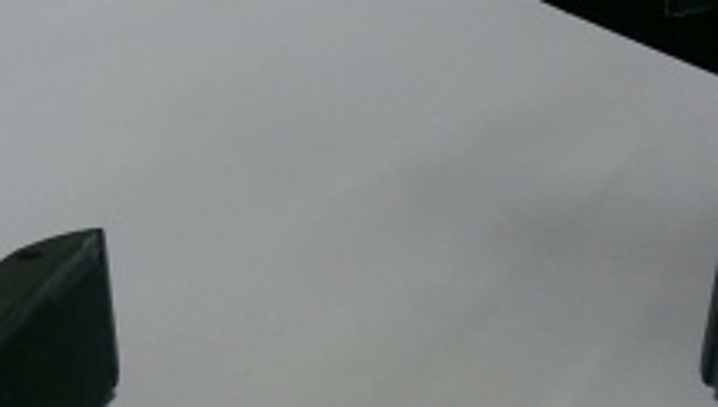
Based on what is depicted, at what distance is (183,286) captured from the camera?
0.874ft

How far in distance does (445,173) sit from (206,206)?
0.12 metres

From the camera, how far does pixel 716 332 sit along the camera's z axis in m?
0.09

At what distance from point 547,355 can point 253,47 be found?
249 mm

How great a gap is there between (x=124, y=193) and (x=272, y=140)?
0.259 feet

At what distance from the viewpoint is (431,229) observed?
0.32 m

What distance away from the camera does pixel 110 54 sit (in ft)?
1.27

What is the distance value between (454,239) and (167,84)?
17.2 cm

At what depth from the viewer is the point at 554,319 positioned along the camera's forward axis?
0.28 meters

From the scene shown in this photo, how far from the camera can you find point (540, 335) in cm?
27.5

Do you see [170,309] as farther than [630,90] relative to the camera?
No

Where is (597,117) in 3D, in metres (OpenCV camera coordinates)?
(0.138, -0.050, 0.418)

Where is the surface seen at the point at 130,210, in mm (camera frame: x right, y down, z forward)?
(-94, 3, 294)

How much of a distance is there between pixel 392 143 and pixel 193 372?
169mm

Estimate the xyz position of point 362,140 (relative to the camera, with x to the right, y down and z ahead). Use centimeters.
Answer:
(0.2, -3.1, 36.2)

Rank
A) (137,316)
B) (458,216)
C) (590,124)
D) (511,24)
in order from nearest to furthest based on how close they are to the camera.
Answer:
(137,316), (458,216), (590,124), (511,24)

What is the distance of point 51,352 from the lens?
0.234 ft

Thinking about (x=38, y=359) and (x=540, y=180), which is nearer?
(x=38, y=359)

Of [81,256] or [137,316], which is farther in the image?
[137,316]

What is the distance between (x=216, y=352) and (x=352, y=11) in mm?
298

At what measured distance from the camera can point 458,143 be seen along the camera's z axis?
14.72 inches

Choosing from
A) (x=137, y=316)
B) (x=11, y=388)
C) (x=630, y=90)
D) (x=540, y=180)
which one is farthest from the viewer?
(x=630, y=90)

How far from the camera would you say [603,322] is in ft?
0.94
